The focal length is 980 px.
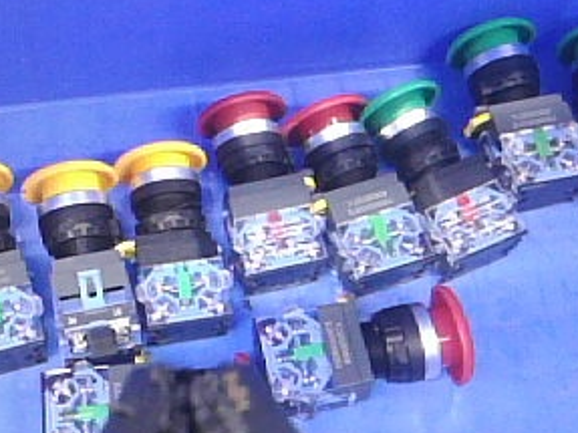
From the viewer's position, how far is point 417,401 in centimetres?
38.7

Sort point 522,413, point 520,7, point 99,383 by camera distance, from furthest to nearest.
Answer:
point 520,7, point 522,413, point 99,383

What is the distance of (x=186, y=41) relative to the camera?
1.326 feet

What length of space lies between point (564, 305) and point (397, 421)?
0.283 feet

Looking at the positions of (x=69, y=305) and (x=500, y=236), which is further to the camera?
(x=500, y=236)

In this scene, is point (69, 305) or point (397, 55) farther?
point (397, 55)

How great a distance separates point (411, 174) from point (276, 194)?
56 mm

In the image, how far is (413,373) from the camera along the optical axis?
0.37m

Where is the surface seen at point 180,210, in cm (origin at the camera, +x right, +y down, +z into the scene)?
(-4.3, -0.2, 38.4)

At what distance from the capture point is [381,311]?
1.253 ft

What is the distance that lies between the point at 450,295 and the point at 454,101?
107 millimetres

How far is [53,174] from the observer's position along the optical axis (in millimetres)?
370

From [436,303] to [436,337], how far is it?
1.4cm

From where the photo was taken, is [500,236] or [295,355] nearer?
[295,355]

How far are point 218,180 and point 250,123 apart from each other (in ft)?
0.09

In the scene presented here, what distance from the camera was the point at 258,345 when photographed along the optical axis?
373 millimetres

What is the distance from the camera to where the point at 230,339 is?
0.39 m

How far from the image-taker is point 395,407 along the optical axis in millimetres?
385

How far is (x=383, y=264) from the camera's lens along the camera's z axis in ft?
1.26

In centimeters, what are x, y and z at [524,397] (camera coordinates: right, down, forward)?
(9.0, 6.9, 39.3)

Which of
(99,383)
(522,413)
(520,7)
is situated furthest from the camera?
(520,7)

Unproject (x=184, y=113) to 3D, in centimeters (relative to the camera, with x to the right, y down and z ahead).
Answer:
(-4.6, -4.5, 43.0)
